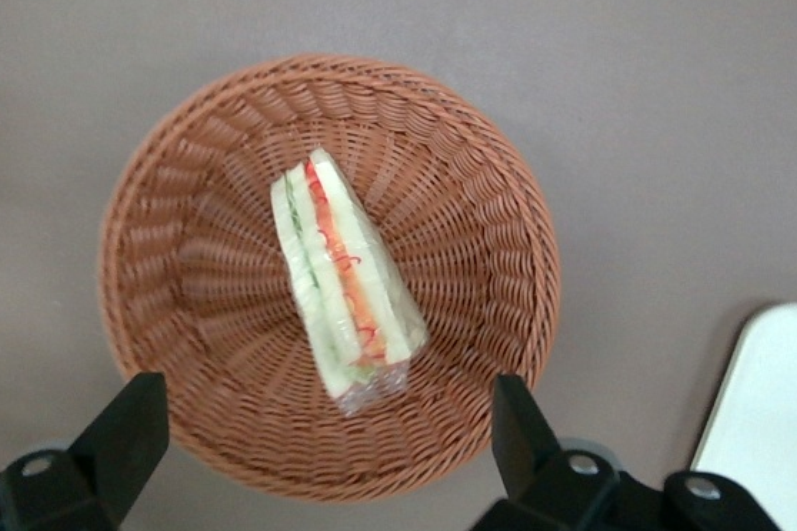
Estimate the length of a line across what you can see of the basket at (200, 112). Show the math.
Actual size: about 28.8 cm
Edges: (192, 451), (465, 101)
Apparent size = sqrt((465 - 192)^2 + (451 - 101)^2) = 444 px
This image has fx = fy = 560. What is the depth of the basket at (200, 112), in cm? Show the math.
Distance from the camera = focal length * actual size / apparent size = 560 * 28.8 / 444 = 36.3 cm
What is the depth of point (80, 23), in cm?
38.2
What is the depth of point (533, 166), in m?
0.388
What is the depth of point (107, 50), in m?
0.384
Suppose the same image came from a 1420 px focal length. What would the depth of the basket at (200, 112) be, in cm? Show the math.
Distance from the camera = focal length * actual size / apparent size = 1420 * 28.8 / 444 = 92.1 cm
